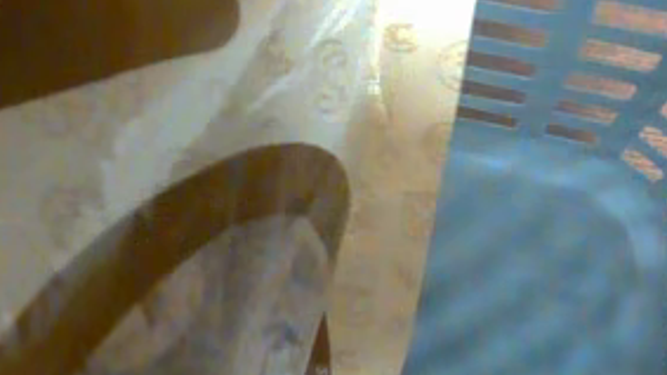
Between the spot at pixel column 651, row 17 and the spot at pixel column 588, row 189, the more distant from the lens is the spot at pixel column 588, row 189.
Relative to the camera, the spot at pixel column 562, row 168 sits at a depth of 32.1 centimeters.
Measured in 3D, the distance from the spot at pixel column 588, row 189 to the spot at pixel column 562, row 168 is 1.4 centimeters.
